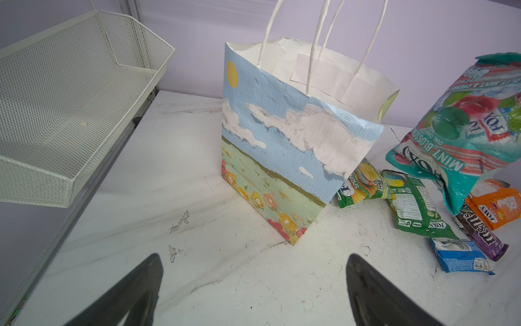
**Question:** Teleop check — nudging the hand 8 cm forward, would it still be short of the teal packet at pixel [464, 141]? Yes or no?
**Answer:** yes

**Question:** Relative to the gripper, how far over to the left or right is the paper bag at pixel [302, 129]?
**Answer:** 5.6 cm right

**Question:** If the gripper moves 6.1 cm in the direction it points, is it still short of the paper bag, or not? Yes or no?
**Answer:** yes

**Question:** how far is the paper bag off the gripper line vertically in the hand cam
**Answer:** 2.4 cm up

